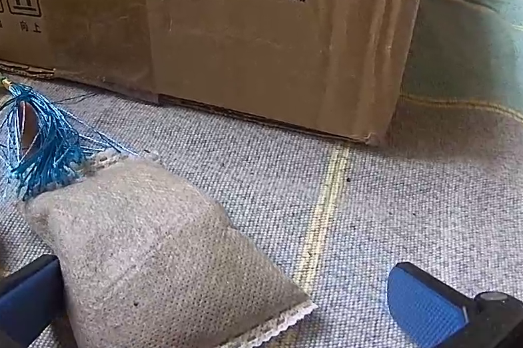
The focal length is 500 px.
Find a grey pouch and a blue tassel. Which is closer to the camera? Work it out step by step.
Grey pouch: pixel (172, 292), depth: about 13.2 cm
Blue tassel: pixel (43, 166), depth: about 17.4 cm
Depths: 13.2 < 17.4
Closer to the camera: grey pouch
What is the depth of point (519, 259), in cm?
15.4
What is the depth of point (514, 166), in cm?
18.6
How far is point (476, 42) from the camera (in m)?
0.267
